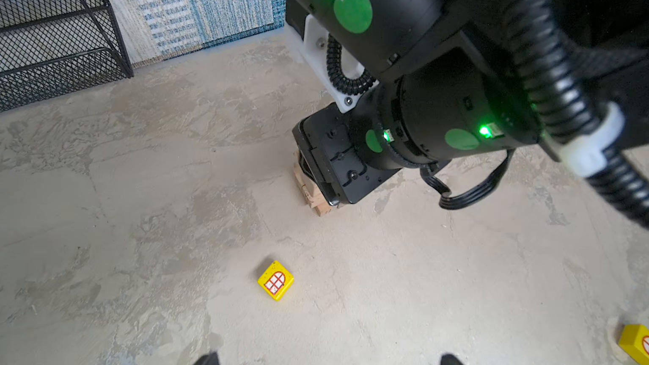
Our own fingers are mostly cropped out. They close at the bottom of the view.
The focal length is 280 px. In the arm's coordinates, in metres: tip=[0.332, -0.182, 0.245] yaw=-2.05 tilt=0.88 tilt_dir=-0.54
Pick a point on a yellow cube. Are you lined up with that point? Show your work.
Yellow cube: at (645, 348)
Where the gripper would land if lowered vertically: (311, 323)
Offset right in the picture ≈ 0.366 m
Offset up in the picture ≈ -0.026 m
Picture right, in the arm's axes = (cos(yaw), sin(yaw)) = (cos(-2.05), sin(-2.05)) = (-0.461, -0.887)
Picture up, in the arm's axes = (-sin(yaw), cos(yaw)) = (0.887, -0.461)
Move = offset right × picture right + offset up × picture up = 0.366 × (-0.461, -0.887) + (-0.026) × (0.887, -0.461) = (-0.192, -0.313) m
Goal = tip + move = (0.332, -0.182) + (-0.192, -0.313) = (0.140, -0.495) m
Distance to move = √((-0.192)² + (-0.313)²) = 0.367 m
Lined up (within 0.02 m)? 0.367 ≥ 0.02, so no
